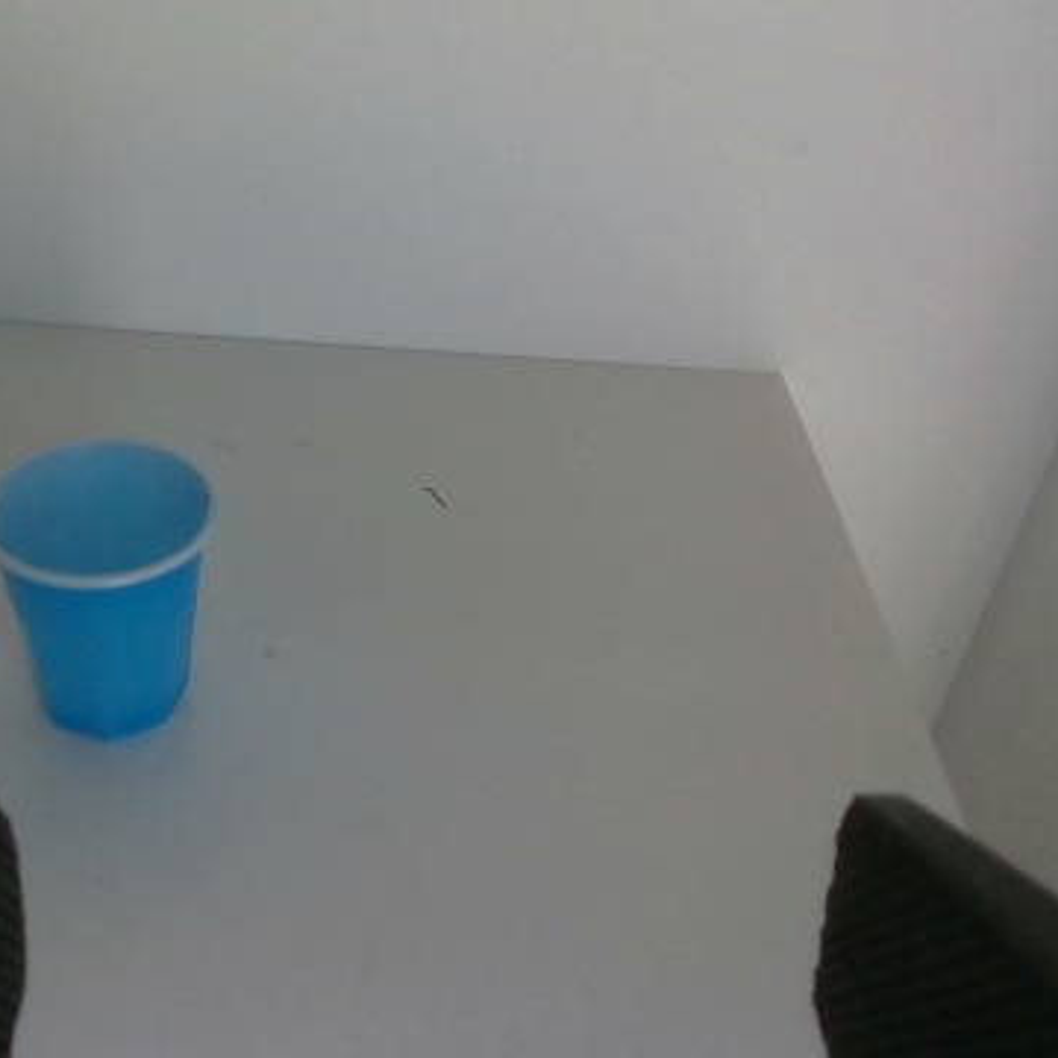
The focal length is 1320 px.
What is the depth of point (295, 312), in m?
0.624
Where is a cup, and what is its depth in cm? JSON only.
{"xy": [98, 509], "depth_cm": 42.9}
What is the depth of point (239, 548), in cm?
51.1
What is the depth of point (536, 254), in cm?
59.7
